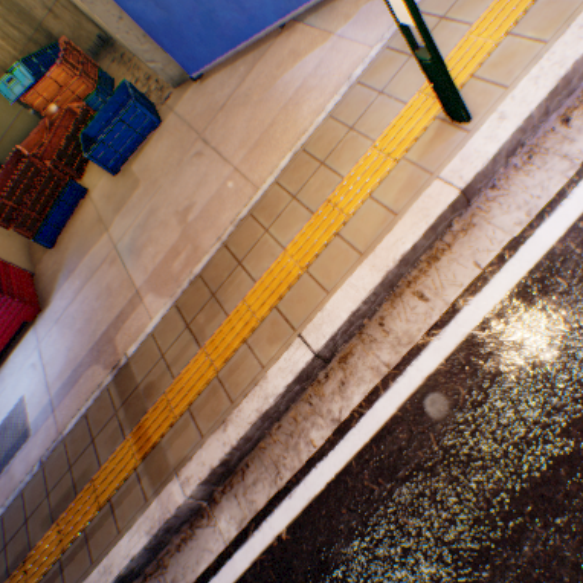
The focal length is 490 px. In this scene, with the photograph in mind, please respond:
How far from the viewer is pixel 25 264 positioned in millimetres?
6843

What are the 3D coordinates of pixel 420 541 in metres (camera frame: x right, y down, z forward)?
(0.69, 1.34, 2.42)

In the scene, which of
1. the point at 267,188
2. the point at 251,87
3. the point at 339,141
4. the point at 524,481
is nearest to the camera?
the point at 524,481

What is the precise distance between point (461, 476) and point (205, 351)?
222 cm

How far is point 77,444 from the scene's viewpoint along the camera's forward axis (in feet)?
14.8

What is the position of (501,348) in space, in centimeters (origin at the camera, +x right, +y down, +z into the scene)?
(118, 33, 263)

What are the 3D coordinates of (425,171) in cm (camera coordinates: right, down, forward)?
(90, -77, 329)

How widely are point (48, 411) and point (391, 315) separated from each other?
384 cm

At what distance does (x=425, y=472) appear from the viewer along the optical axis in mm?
2579

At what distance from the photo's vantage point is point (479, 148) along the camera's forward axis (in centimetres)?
308

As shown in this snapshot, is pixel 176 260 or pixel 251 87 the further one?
pixel 251 87

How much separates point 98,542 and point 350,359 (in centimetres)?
247

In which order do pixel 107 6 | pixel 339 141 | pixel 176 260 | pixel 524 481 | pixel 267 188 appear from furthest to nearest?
pixel 107 6 → pixel 176 260 → pixel 267 188 → pixel 339 141 → pixel 524 481

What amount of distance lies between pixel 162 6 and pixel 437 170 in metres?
3.60

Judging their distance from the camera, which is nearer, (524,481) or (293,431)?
(524,481)

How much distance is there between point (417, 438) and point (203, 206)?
3145 mm

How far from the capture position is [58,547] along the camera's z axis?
403cm

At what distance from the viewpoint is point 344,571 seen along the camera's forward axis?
261 centimetres

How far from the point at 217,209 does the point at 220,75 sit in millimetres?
2005

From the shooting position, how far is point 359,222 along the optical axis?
11.4ft

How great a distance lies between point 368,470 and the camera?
2800mm

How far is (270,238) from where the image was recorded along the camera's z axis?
4023 mm
